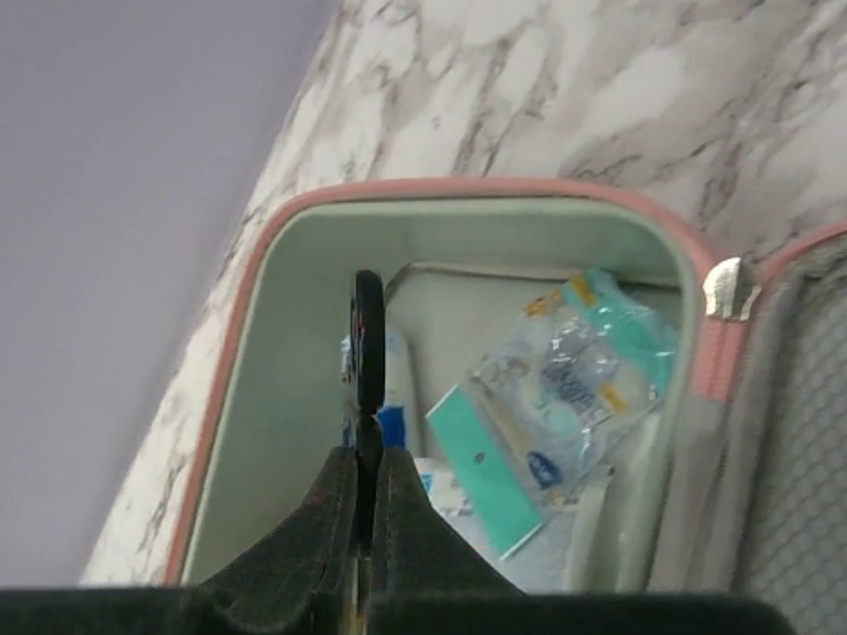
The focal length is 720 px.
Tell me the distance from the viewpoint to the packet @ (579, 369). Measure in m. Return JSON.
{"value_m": 0.241}

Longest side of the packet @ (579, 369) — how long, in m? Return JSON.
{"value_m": 0.090}

